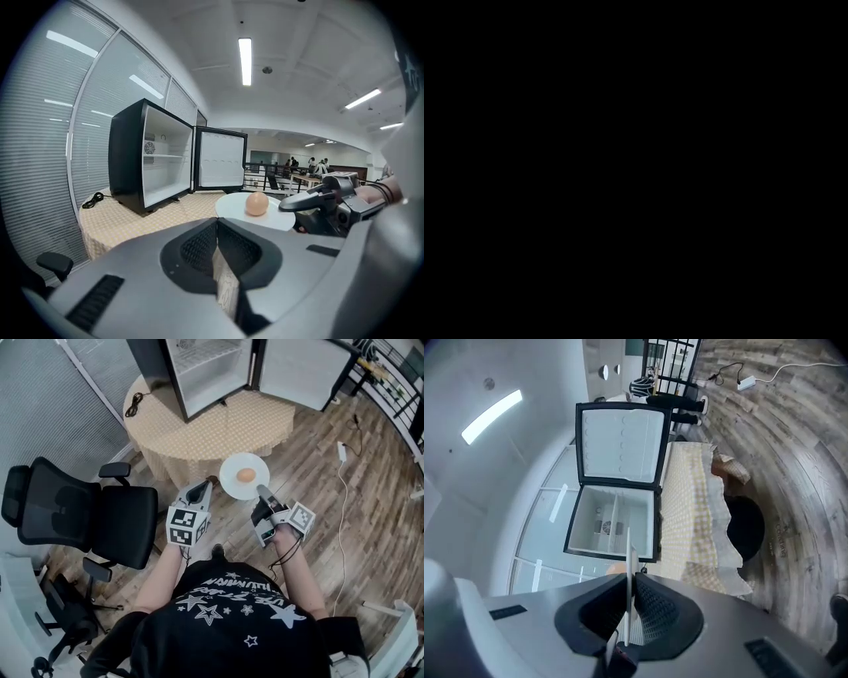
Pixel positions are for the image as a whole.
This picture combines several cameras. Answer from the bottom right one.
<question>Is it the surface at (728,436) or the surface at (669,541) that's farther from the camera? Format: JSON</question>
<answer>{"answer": "surface at (728,436)"}</answer>
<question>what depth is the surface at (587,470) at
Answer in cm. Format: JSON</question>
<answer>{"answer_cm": 60.7}</answer>
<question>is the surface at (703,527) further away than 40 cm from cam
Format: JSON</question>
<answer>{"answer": false}</answer>
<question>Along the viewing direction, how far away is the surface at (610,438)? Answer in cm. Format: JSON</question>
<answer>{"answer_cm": 52.6}</answer>
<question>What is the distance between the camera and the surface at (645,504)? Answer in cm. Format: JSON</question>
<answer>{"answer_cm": 82.3}</answer>
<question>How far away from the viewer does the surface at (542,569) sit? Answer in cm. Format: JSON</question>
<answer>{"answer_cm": 103.0}</answer>
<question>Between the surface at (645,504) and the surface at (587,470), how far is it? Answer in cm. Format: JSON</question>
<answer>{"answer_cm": 44.0}</answer>
